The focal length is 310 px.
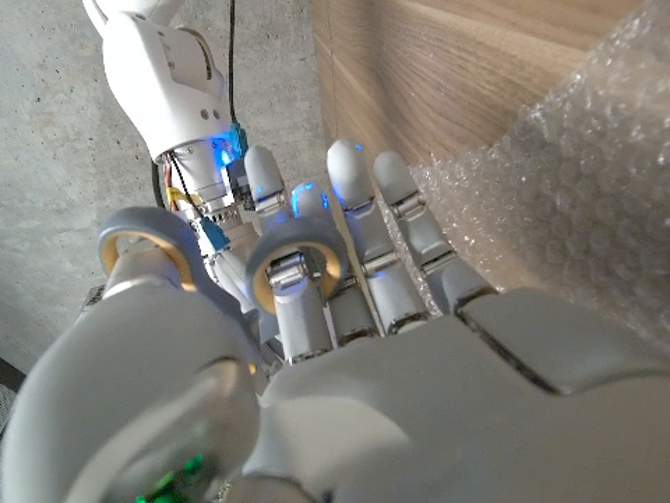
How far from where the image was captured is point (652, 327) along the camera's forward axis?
0.134 m

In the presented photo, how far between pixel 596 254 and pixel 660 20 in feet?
0.260

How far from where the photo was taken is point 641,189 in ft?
0.425

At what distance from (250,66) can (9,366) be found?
1580mm

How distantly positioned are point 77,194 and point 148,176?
227 mm

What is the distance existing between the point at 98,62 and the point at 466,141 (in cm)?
88.1

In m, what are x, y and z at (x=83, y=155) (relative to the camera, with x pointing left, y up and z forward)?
(0.716, 0.250, 0.808)

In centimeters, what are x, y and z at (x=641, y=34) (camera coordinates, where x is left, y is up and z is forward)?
(-10.3, 6.8, 12.1)

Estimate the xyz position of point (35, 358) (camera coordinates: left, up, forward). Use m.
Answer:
(1.340, -0.439, 1.229)

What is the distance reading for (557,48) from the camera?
0.499 feet

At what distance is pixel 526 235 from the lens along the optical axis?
19.1cm

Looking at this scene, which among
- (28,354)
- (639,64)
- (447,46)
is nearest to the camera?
(639,64)

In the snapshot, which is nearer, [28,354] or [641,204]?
[641,204]

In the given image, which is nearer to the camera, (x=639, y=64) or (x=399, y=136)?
(x=639, y=64)

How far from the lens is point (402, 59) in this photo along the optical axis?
31.1cm

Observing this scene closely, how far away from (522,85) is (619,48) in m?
0.048

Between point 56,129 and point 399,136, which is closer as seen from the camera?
point 399,136

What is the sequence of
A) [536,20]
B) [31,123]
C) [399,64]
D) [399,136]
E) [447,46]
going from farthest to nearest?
[31,123], [399,136], [399,64], [447,46], [536,20]

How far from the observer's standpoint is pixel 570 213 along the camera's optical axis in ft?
0.529

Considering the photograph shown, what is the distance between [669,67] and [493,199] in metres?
0.102

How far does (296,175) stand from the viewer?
1005 mm

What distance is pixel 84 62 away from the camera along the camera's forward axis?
68.9cm

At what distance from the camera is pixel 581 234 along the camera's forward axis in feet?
0.516
